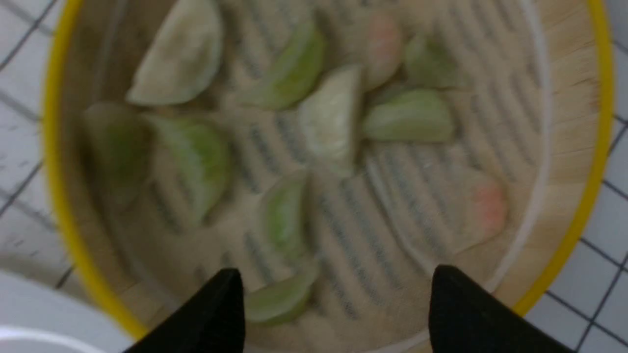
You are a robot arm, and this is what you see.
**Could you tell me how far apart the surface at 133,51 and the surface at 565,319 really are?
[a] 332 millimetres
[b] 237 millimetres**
[b] 237 millimetres

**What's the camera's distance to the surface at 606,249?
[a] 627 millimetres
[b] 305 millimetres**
[b] 305 millimetres

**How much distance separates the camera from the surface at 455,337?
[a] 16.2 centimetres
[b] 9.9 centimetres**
[b] 9.9 centimetres

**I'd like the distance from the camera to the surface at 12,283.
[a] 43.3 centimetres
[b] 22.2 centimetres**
[b] 22.2 centimetres

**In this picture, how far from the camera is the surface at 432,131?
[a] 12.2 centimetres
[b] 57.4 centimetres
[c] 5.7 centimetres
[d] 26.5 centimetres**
[d] 26.5 centimetres

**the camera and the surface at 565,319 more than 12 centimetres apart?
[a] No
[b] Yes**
[a] No

